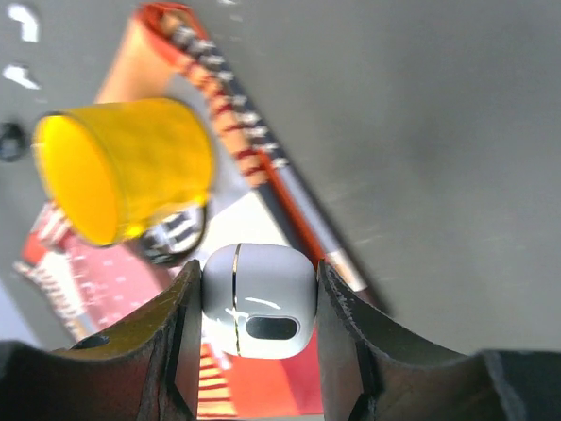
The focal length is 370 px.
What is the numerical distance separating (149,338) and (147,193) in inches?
6.25

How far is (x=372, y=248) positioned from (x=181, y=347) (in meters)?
0.165

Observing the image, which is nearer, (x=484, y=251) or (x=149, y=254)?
(x=484, y=251)

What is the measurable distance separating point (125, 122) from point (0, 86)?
32.8cm

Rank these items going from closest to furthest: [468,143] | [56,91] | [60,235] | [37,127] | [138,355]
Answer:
[138,355], [468,143], [56,91], [37,127], [60,235]

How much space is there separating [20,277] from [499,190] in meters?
0.740

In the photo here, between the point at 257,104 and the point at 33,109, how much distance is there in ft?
1.010

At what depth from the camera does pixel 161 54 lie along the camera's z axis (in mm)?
237

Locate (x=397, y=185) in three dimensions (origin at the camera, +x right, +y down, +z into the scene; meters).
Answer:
(0.064, -0.014, 0.205)

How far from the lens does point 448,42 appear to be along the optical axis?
16.9 cm

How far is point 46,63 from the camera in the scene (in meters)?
0.355

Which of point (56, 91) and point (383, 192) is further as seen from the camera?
point (56, 91)

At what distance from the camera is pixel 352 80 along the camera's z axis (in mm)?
198

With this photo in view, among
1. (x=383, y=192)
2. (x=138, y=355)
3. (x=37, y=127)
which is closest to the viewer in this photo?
(x=138, y=355)

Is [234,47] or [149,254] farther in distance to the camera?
[149,254]

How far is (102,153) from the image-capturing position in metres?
0.198

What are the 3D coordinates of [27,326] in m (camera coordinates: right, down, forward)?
(-0.513, 0.235, 0.730)

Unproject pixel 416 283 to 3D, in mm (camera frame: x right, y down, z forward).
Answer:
(81, 43, 219)

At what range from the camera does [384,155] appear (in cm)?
20.3

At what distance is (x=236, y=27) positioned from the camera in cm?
22.6

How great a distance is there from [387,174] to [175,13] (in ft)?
0.547

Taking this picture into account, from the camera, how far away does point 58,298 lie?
22.21 inches

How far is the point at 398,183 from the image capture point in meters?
0.204
